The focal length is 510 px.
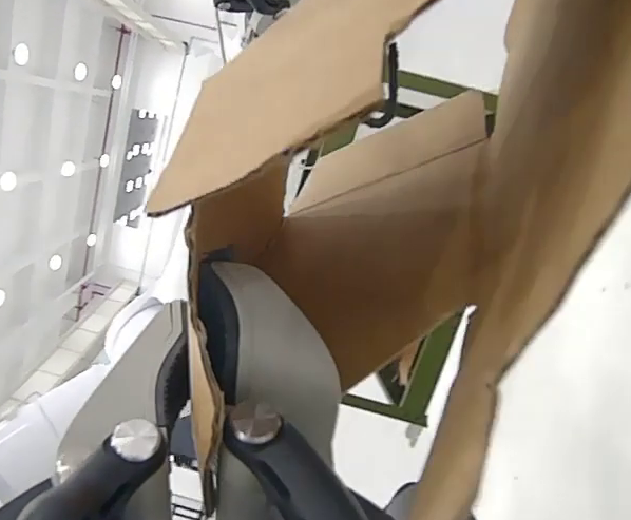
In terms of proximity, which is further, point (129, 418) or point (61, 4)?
point (61, 4)

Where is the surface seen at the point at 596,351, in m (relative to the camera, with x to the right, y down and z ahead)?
(0.207, 0.067, 0.404)

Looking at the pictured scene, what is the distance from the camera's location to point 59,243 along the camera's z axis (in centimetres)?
582.1

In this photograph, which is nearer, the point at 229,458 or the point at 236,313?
the point at 229,458

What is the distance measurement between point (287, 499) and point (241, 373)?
0.03m

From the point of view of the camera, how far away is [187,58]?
627.4 cm

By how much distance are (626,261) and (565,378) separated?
0.10m

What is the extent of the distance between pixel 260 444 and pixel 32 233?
6172mm

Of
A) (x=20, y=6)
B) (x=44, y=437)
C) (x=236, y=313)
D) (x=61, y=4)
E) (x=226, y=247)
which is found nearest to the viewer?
(x=236, y=313)

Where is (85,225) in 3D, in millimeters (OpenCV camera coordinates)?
(-3018, -504, 6280)

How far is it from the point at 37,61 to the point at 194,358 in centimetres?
594.0

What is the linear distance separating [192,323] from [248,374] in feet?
0.06

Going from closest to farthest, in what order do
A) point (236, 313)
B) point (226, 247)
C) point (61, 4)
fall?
point (236, 313)
point (226, 247)
point (61, 4)

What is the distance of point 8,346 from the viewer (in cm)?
526.7

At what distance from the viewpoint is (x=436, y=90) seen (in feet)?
3.26

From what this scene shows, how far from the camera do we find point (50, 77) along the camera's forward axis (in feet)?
16.80

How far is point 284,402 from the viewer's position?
9.7 cm

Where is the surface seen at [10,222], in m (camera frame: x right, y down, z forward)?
(-3.245, -0.447, 4.917)

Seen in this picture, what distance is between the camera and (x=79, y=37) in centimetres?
550.3

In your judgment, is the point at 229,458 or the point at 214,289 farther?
the point at 214,289

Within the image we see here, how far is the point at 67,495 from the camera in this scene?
0.07 m

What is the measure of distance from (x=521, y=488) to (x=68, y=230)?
6.43m

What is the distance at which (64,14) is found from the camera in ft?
16.93
